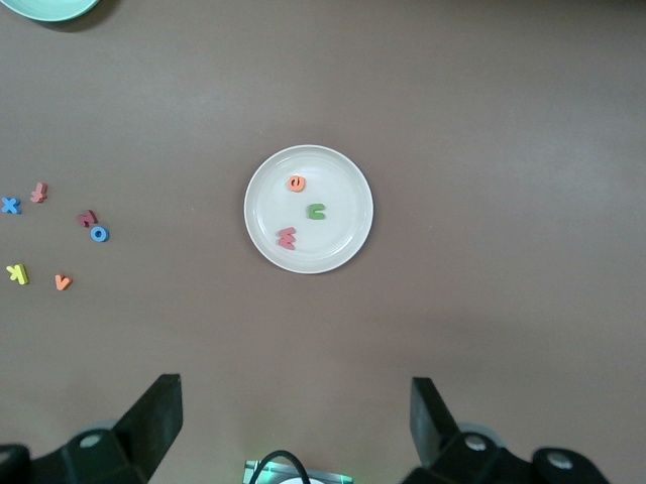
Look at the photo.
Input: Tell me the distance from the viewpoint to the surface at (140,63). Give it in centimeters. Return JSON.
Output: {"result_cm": 59.5}
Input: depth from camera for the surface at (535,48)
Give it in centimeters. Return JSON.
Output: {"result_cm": 58.9}
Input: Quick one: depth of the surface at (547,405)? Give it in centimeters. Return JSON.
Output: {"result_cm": 67.5}
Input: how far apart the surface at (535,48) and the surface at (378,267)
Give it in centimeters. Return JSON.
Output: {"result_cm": 41.3}
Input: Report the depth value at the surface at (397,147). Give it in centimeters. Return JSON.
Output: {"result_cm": 61.2}
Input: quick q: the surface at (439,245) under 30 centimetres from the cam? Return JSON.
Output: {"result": false}
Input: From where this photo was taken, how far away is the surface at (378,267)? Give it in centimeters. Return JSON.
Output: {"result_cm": 64.1}
